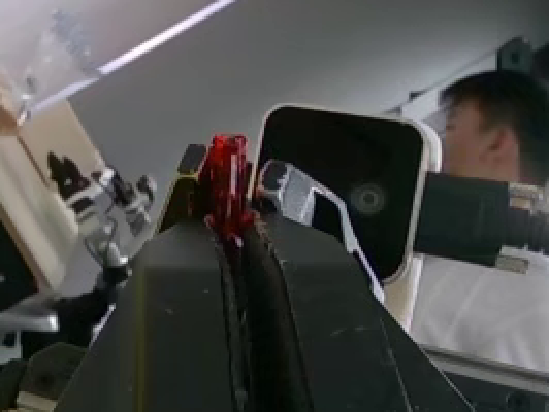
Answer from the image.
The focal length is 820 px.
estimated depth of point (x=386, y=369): 0.070 m
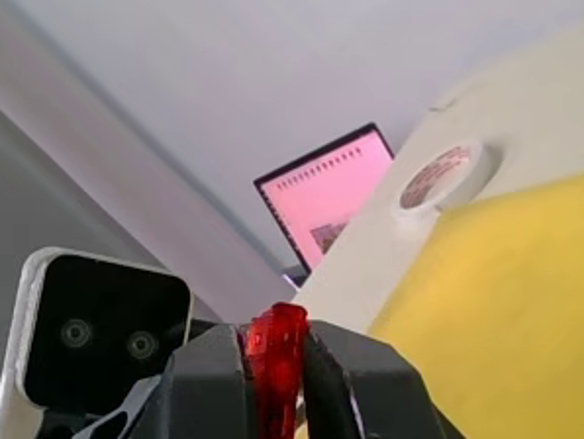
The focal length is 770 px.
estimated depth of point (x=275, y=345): 0.094 m
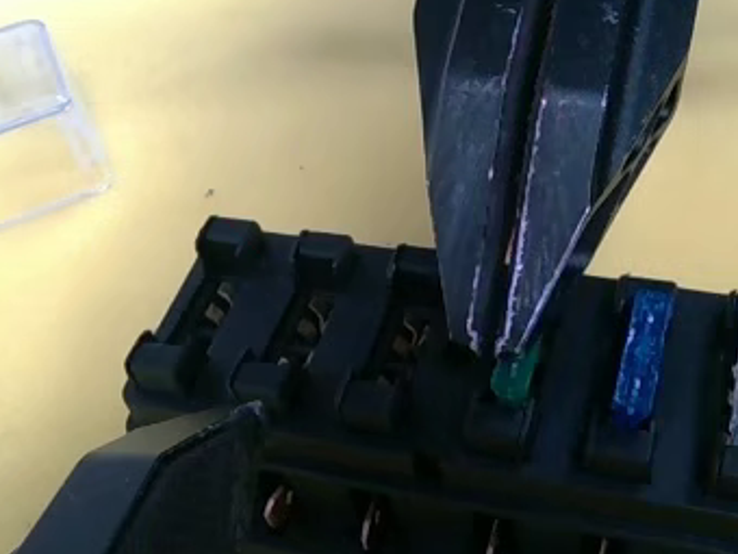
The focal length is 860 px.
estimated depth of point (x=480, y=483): 0.104 m
